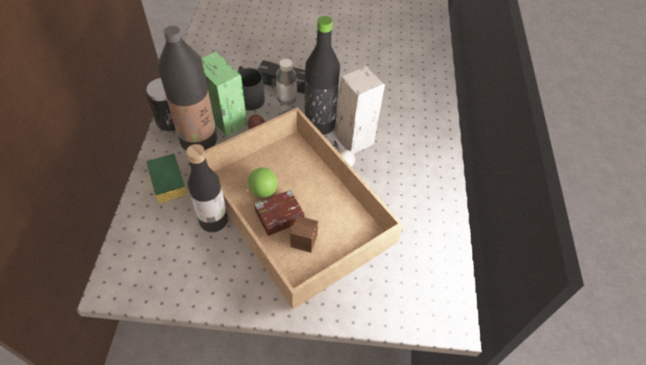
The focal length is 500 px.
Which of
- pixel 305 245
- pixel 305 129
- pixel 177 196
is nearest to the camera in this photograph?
pixel 305 245

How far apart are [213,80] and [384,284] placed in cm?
55.9

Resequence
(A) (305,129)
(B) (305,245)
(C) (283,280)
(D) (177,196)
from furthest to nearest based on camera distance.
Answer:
1. (A) (305,129)
2. (D) (177,196)
3. (B) (305,245)
4. (C) (283,280)

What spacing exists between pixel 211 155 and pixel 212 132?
0.275 ft

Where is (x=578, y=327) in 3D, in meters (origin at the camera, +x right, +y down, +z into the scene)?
(0.917, 0.521, 1.808)

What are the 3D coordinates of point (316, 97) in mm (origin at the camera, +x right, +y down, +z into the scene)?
(-14, -189, 1120)

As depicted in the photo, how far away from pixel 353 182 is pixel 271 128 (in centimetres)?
23.3

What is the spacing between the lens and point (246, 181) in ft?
3.699

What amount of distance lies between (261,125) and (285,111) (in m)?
0.102

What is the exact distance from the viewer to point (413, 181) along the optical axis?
3.768ft

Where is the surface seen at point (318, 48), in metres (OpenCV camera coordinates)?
(-0.010, -0.278, 1.041)

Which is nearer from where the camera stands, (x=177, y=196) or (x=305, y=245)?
(x=305, y=245)

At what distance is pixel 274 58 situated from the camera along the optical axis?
1.378 metres

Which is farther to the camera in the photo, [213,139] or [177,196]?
[213,139]

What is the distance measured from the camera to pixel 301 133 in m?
1.204

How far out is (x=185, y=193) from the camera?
1095 millimetres

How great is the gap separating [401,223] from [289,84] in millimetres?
456

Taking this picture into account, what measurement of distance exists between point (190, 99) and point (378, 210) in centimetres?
45.0

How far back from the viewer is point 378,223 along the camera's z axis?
1071 millimetres

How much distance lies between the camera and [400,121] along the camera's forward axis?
1.257 m

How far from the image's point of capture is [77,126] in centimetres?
135.5

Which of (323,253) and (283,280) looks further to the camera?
(323,253)

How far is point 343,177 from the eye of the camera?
1.116 m
